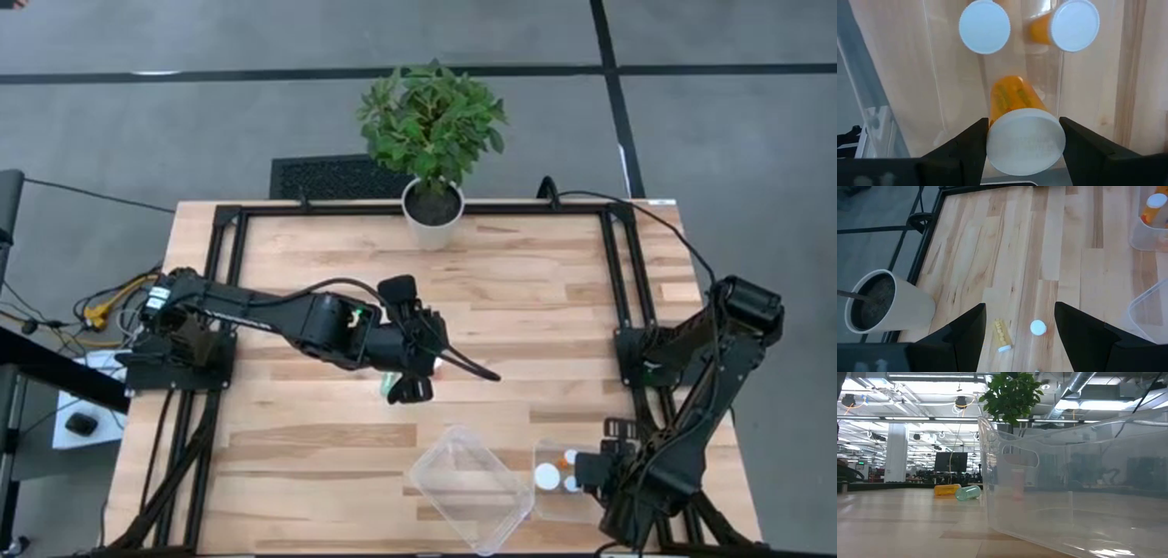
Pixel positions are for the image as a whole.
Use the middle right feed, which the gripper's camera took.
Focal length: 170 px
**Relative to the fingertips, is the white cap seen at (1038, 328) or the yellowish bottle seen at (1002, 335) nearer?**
the white cap

